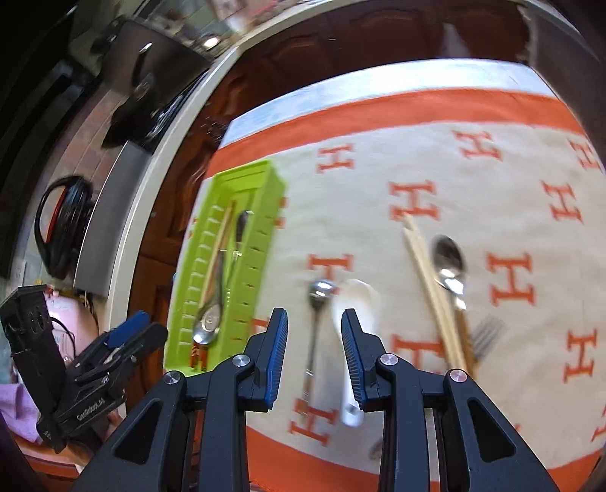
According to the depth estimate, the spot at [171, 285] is 46.5 cm from the camera.
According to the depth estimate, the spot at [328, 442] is 17.5 cm from the camera.
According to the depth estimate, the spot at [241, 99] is 63.3 cm from the camera.
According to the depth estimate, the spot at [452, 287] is 16.8 cm from the camera.
